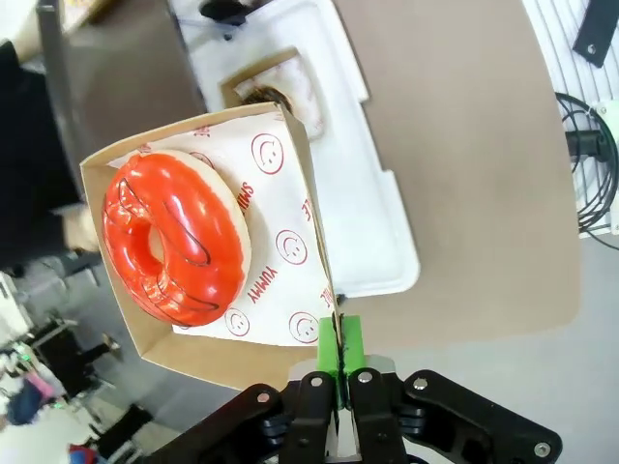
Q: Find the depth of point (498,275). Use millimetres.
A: Looks like 463 mm.
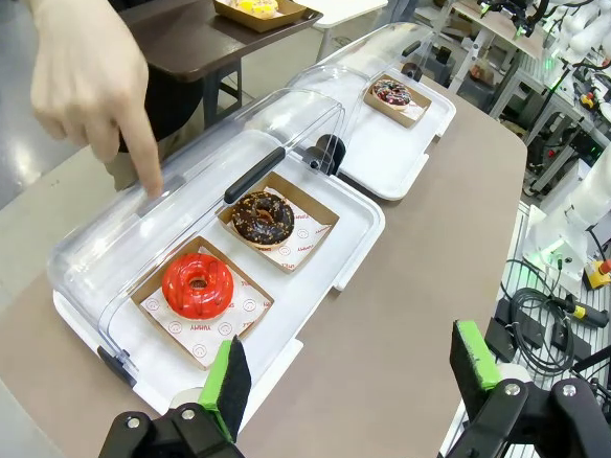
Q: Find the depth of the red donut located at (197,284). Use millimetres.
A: Looks like 489 mm.
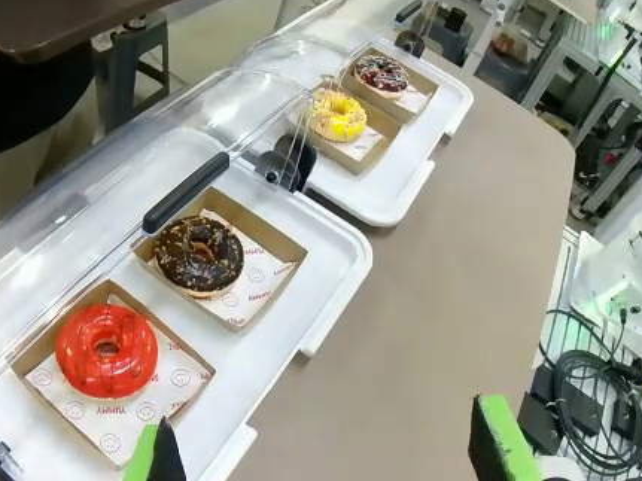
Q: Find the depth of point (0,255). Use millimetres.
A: Looks like 485 mm.
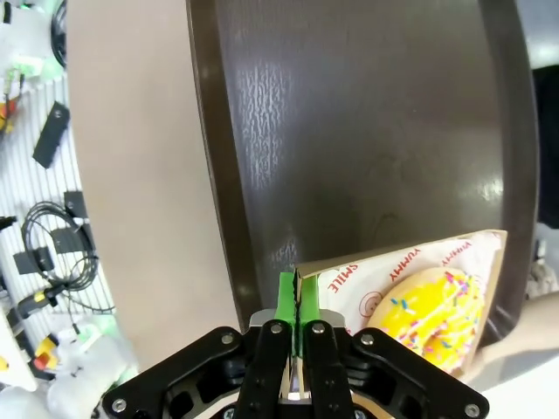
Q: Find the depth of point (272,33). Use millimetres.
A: Looks like 403 mm.
